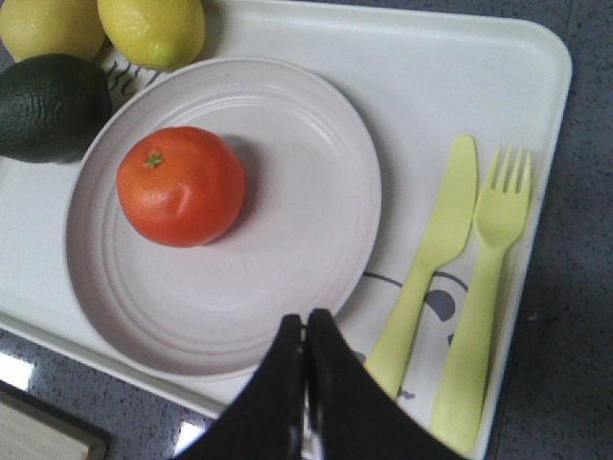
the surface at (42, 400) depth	0.296 meters
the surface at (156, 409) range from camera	0.278 meters
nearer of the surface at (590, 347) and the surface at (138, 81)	The surface at (590, 347)
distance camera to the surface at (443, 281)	0.254 meters
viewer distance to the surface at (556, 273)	0.247 meters
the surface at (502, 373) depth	0.228 meters
